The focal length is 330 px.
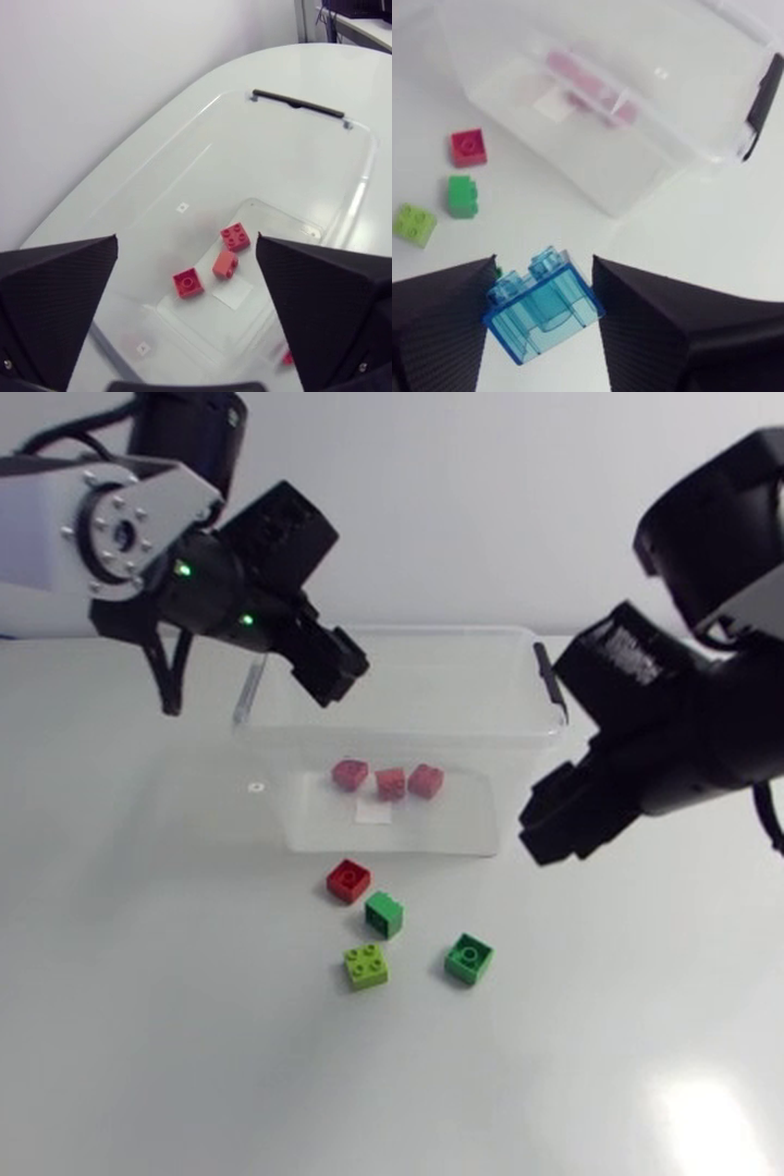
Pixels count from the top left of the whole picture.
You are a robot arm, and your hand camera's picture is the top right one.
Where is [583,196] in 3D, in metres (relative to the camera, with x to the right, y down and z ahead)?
(-0.004, 0.000, 0.331)

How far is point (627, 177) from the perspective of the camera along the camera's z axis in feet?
1.14

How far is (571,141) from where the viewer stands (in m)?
0.35

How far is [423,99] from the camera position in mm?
339

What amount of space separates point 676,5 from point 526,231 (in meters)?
0.26

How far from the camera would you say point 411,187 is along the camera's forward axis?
29.7cm

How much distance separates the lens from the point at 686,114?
0.35 meters

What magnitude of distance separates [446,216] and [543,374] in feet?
0.57

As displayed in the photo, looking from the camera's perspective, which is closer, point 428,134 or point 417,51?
point 428,134

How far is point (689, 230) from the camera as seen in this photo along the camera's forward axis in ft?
1.12

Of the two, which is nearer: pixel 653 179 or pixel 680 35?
pixel 680 35

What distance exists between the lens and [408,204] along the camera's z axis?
0.888ft

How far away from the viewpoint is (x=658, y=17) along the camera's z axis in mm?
286

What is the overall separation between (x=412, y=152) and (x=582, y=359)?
26.8 cm

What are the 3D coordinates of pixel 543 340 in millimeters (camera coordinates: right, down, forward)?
(-11, 39, 83)

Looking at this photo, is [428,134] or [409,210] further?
[428,134]

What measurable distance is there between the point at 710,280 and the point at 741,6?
0.50m

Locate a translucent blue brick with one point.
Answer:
[545, 310]
